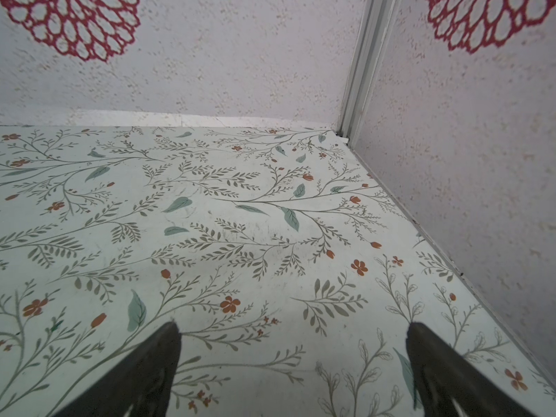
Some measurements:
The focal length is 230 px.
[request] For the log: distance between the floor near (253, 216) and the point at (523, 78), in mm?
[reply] approx 315mm
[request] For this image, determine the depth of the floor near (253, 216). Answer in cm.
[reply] 27.5cm, roughly.
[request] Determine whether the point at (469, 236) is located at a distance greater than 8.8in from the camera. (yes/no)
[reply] Yes.
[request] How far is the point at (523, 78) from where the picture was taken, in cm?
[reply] Maybe 21.7cm.
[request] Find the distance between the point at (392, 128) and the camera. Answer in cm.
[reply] Depth: 40.5cm.
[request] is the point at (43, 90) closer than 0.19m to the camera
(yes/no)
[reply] No.
